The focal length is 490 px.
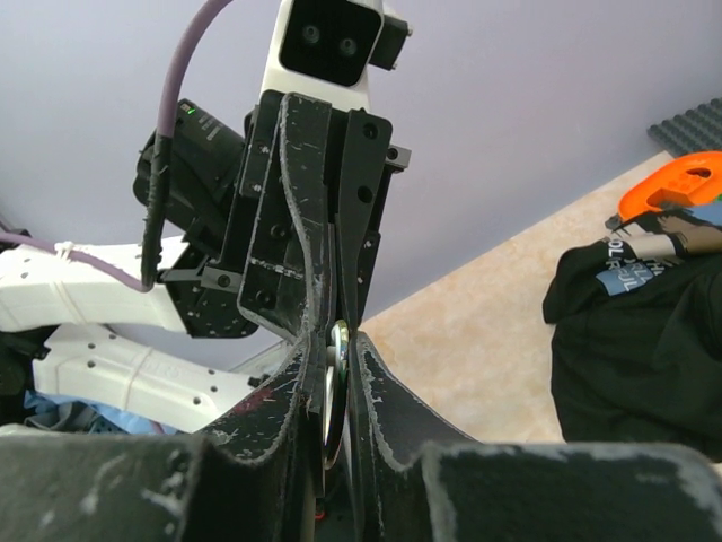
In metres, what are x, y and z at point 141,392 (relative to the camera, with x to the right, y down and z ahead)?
(-0.198, 0.109, 0.433)

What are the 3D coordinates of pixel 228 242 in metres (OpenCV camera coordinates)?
(-0.064, -0.014, 0.234)

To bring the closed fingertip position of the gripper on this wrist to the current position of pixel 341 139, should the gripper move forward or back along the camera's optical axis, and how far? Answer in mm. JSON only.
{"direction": "forward", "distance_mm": 61}

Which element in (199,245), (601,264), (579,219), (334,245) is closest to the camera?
(334,245)

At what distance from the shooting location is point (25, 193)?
63.0 cm

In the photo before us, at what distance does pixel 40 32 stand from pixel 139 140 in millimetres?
154

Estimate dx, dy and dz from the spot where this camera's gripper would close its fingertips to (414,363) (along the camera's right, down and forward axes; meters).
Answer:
(0.075, 0.095, 0.473)

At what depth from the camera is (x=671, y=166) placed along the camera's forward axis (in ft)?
2.02

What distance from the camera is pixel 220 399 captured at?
1.458 feet

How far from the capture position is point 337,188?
7.89 inches

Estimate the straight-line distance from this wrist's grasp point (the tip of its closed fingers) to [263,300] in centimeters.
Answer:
7.1

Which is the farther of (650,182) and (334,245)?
(650,182)

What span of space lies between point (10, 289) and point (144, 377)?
0.13 m

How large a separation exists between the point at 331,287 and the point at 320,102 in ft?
0.30

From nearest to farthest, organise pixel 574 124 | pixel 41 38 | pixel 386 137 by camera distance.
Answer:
pixel 386 137
pixel 41 38
pixel 574 124

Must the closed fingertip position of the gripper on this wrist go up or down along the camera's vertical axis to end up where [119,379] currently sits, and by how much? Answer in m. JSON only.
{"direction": "down", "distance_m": 0.076}

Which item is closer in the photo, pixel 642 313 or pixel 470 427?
pixel 642 313

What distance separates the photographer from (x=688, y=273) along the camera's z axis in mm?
439

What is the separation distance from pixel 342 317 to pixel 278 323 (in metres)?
0.05

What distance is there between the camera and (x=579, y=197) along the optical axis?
2.547 feet

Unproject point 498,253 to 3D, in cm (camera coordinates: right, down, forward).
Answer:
(19.7, -2.5, 70.7)

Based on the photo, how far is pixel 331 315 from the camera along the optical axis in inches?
6.12

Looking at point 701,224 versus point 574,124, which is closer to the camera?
point 701,224

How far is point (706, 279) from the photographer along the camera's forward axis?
0.41 m

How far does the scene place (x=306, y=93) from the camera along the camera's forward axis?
229 mm

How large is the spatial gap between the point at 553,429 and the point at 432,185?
39.0 cm

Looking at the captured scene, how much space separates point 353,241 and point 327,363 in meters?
0.07
